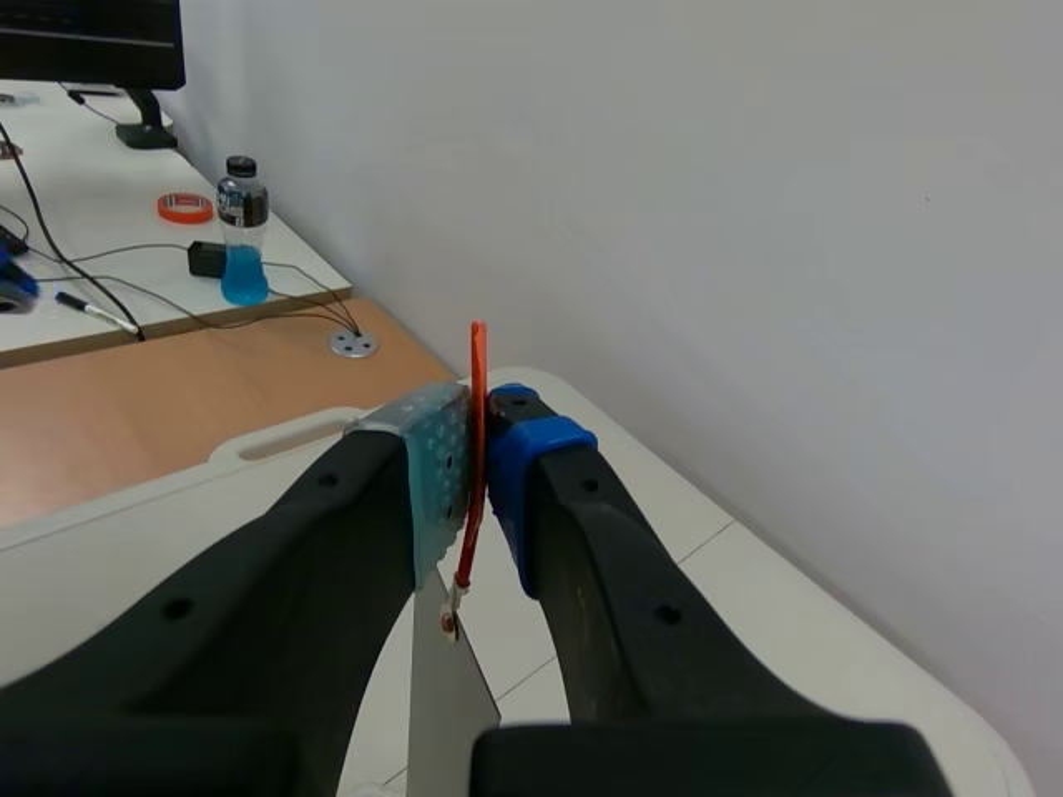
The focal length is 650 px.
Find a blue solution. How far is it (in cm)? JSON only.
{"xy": [244, 286], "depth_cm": 100.9}
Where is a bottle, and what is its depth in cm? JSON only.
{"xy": [241, 195], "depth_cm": 91.4}
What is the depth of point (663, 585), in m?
0.07
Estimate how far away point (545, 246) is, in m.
0.81
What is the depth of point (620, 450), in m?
0.63
